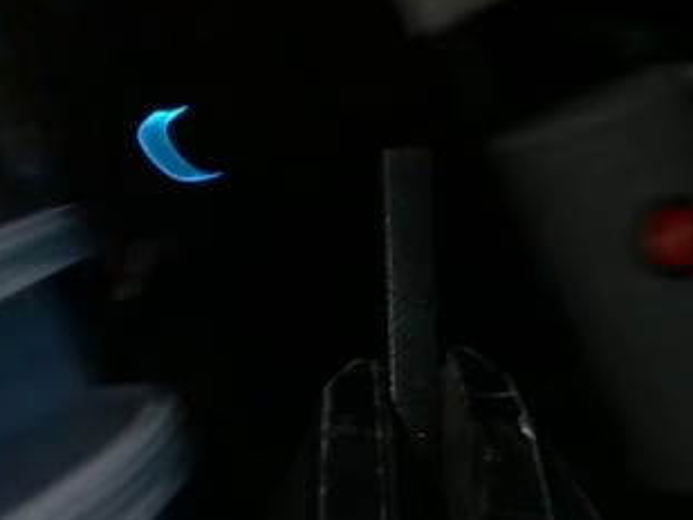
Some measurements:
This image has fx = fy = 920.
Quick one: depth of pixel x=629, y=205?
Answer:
roughly 51.6 centimetres
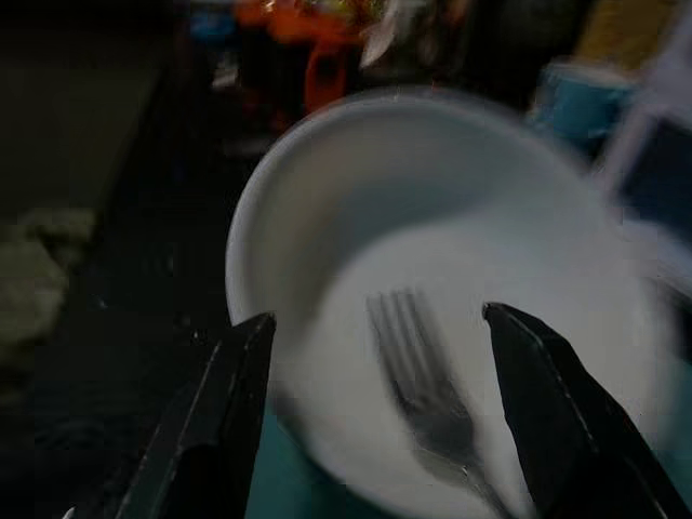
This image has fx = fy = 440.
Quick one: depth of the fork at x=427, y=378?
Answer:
roughly 15.1 centimetres
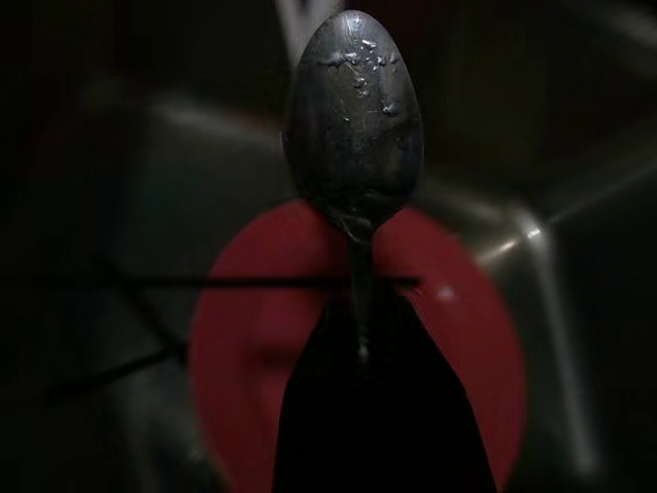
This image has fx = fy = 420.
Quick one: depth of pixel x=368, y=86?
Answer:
roughly 11.0 centimetres
